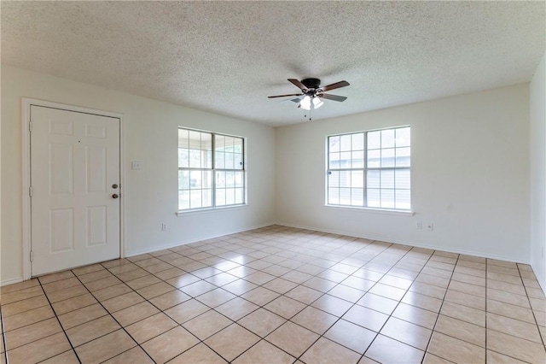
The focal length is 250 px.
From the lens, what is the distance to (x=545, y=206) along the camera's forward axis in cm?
263

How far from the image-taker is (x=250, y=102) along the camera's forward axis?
14.2 feet

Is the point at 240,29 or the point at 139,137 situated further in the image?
the point at 139,137

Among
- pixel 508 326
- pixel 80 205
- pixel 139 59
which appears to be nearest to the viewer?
pixel 508 326

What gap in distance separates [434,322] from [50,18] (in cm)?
406

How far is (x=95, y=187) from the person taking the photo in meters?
3.58

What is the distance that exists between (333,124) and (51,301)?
5122 mm

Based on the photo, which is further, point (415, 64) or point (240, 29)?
point (415, 64)

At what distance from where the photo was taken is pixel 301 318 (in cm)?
222

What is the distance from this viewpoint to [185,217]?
15.3 feet

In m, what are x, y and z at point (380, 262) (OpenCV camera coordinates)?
(1.52, 1.14, 3.60)

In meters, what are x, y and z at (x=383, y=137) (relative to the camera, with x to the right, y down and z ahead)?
(2.11, -0.86, 4.87)

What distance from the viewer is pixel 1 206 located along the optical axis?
9.45 feet

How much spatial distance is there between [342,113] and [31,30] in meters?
4.46

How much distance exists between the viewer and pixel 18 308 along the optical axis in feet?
7.80

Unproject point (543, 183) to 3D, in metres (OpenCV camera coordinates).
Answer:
(2.97, 0.01, 2.80)

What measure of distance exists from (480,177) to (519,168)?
1.44 feet

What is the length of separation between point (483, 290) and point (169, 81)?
4.46 metres

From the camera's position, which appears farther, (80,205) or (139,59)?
(80,205)

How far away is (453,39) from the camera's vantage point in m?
2.39

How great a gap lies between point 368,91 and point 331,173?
2.14 meters

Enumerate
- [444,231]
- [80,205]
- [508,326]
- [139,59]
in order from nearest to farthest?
[508,326] → [139,59] → [80,205] → [444,231]

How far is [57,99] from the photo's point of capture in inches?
128
